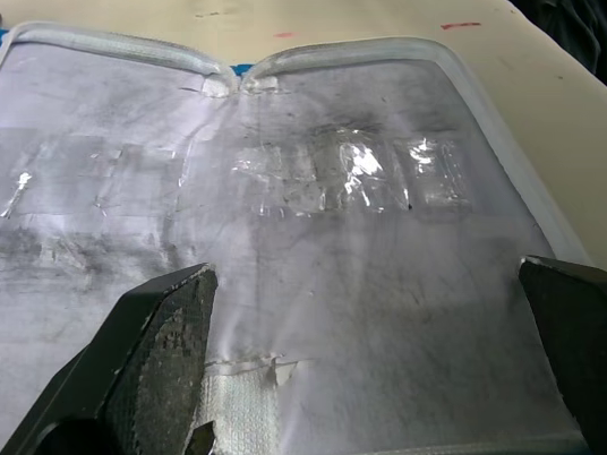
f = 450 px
- Has the surface at 283,221 got more than 50 millimetres of space between it and the camera?
- yes
- Need to know the nearer one: the surface at 336,249 or the surface at 497,408.
- Depth-wise, of the surface at 336,249 and the surface at 497,408, the nearer is the surface at 497,408.
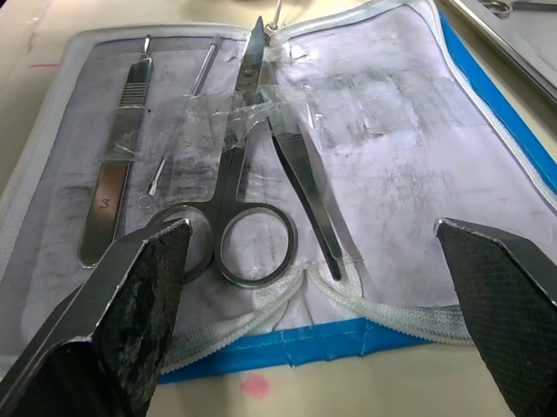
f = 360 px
- Has the surface at 125,44 got more than 60 millimetres of space between it and the camera?
- yes
- Need to know the nearer one: the surface at 438,165 or the surface at 524,390.
- Depth-wise, of the surface at 438,165 and the surface at 524,390, the nearer is the surface at 524,390.
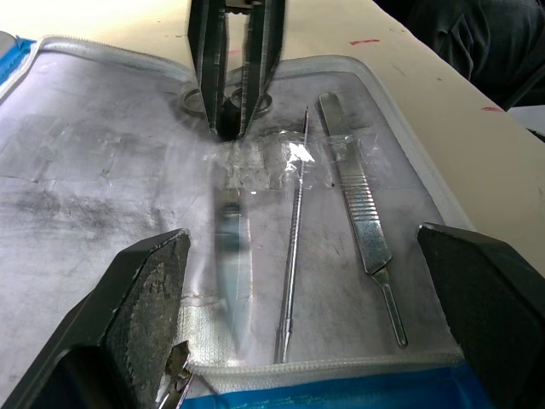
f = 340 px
- Has the surface at 496,294 got more than 36 millimetres of space between it and the camera?
- yes
- Need to know the nearer one: the surface at 462,296 or the surface at 352,69.
- Depth-wise, of the surface at 462,296 and the surface at 352,69, the nearer is the surface at 462,296.
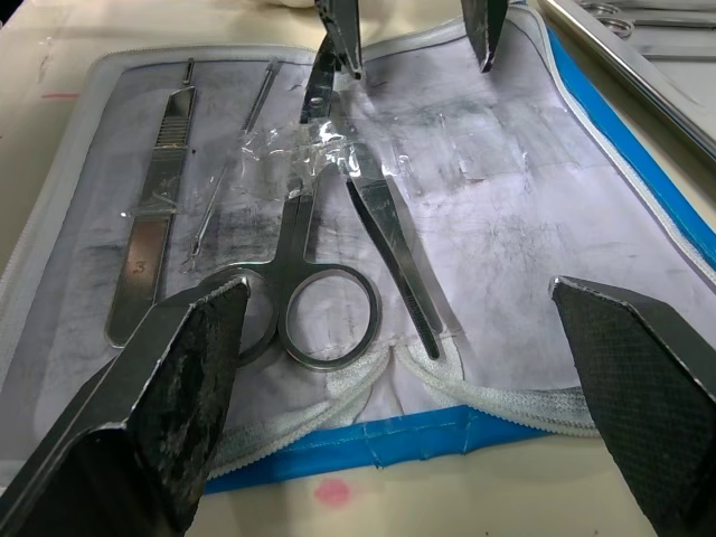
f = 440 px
- Has the surface at 433,265 got more than 71 millimetres of space between it and the camera?
- yes
- Need to know the nearer one: the surface at 596,311 or the surface at 443,236.
- Depth-wise, of the surface at 596,311 and the surface at 443,236, the nearer is the surface at 596,311.
